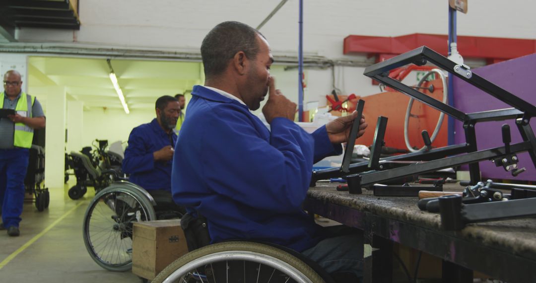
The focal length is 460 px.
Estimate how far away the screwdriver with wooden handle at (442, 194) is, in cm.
102.5
